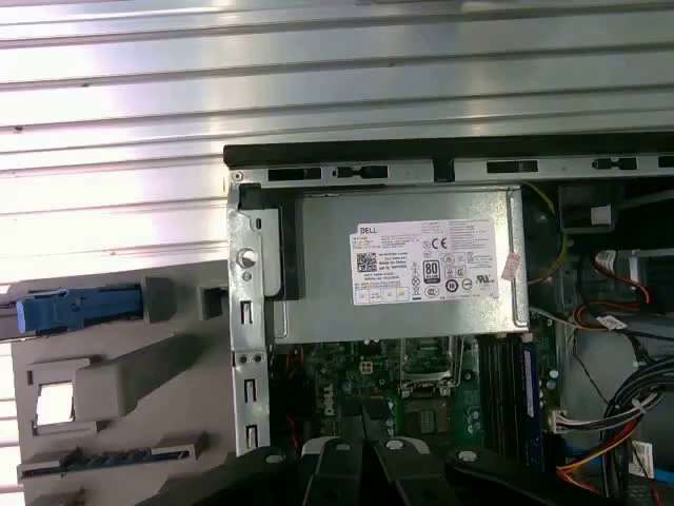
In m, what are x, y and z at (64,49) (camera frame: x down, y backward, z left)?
(-0.194, -0.383, 0.250)

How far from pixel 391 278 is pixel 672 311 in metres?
0.222

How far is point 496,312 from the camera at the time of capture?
221mm

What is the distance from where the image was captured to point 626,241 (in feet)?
0.975

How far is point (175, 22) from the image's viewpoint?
1.266 feet

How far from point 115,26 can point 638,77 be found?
1.629ft

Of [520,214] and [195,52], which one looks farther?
[195,52]

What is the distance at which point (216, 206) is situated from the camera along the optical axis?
14.94 inches

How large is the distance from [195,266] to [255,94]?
0.167 meters

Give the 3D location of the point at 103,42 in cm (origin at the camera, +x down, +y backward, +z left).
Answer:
(-20.0, -38.4, 21.5)

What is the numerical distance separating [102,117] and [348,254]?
0.989 ft

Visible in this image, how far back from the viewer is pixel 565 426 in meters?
0.334

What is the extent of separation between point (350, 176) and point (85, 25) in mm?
343

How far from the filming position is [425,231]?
22.1 cm

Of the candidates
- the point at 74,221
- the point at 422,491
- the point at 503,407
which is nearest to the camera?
the point at 422,491

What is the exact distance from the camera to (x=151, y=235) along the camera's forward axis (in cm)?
37.7

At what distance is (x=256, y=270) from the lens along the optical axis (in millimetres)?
206

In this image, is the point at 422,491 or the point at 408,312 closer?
the point at 422,491

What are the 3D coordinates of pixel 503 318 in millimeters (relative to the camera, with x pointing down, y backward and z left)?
(32, -221, -90)

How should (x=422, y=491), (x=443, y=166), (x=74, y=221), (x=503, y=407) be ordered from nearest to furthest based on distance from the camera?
(x=422, y=491) < (x=443, y=166) < (x=503, y=407) < (x=74, y=221)

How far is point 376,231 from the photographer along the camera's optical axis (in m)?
0.221

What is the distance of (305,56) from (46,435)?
1.326ft

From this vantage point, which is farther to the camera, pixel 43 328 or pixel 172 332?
pixel 172 332
